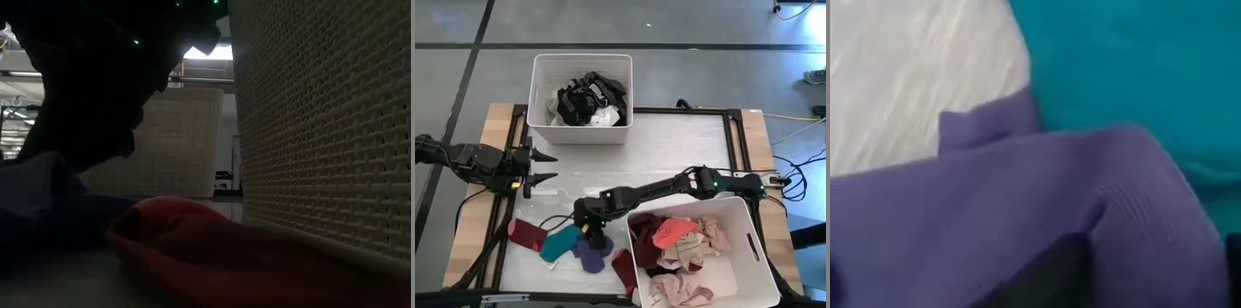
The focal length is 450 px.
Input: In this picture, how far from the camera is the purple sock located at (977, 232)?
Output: about 0.130 m
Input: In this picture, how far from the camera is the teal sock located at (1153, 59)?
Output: about 0.132 m
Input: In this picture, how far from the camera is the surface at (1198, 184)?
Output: about 0.115 m
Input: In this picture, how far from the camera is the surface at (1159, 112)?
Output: about 0.126 m
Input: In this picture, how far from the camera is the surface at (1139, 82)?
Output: about 0.131 m
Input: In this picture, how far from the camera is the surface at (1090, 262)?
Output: about 0.100 m
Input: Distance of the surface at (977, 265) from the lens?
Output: about 0.127 m
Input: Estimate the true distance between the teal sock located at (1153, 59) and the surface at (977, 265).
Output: about 0.079 m
